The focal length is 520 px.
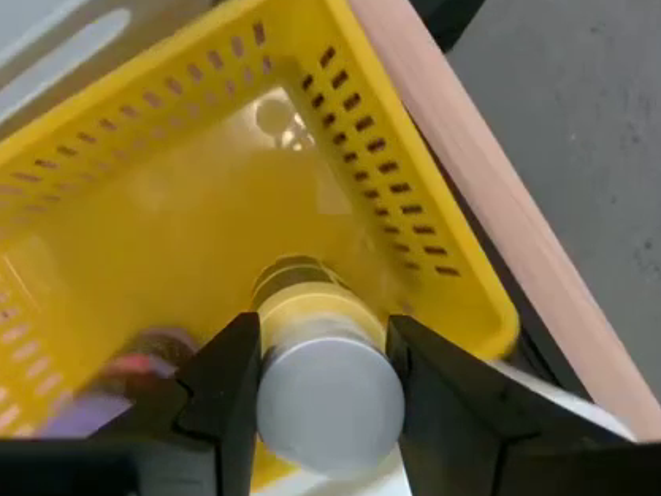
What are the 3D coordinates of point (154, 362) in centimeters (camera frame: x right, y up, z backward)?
(-5.3, -3.4, -15.0)

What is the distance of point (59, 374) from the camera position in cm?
17.7

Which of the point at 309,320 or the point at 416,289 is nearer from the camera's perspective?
the point at 309,320

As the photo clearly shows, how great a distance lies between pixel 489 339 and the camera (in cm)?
14.4

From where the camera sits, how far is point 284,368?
0.086 m

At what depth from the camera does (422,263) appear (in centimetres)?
17.0

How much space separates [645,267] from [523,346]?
1124 millimetres

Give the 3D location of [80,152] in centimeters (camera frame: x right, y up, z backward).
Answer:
(-7.5, 2.9, -14.7)

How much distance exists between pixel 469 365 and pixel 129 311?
0.138 meters

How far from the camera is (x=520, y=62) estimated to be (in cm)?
107.5

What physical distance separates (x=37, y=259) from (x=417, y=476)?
154 millimetres

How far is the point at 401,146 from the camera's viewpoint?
136 millimetres

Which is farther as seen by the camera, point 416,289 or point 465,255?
point 416,289

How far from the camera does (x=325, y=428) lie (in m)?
0.088

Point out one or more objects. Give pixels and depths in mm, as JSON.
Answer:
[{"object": "cylindrical bottle", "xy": [314, 387], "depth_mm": 87}, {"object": "slotted yellow tray", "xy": [405, 198], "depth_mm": 153}]

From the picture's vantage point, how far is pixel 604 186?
1.124 metres

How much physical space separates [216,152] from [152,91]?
4.2 centimetres

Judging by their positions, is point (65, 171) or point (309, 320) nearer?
point (309, 320)
